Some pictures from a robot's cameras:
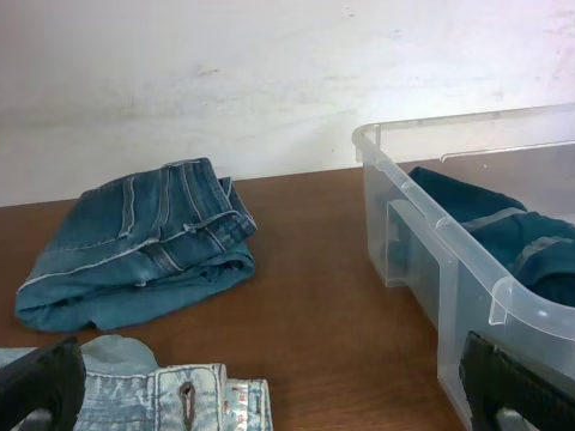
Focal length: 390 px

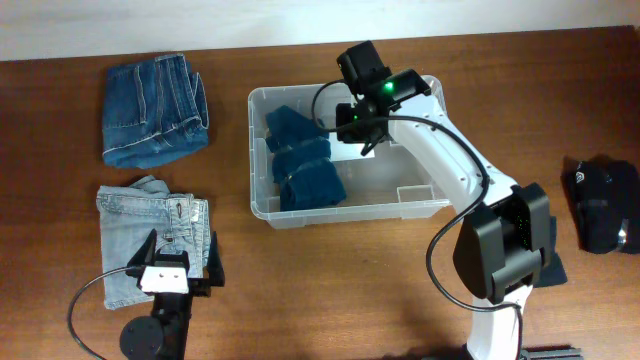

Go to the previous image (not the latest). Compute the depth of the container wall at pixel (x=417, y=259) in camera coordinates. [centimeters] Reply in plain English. The container wall at pixel (x=417, y=259) sits 32.8 cm from the camera.
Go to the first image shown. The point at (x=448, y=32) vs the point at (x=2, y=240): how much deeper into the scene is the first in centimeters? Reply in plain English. The offset in depth of the point at (x=448, y=32) relative to the point at (x=2, y=240) is 7.8 cm.
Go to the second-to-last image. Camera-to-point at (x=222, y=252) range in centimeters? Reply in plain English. The point at (x=222, y=252) has a depth from the camera of 38.7 cm.
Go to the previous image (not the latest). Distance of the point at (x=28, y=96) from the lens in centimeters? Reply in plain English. In camera coordinates, the point at (x=28, y=96) has a depth of 50.5 cm.
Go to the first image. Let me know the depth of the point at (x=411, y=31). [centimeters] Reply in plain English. The distance between the camera and the point at (x=411, y=31) comes out to 55.4 cm.
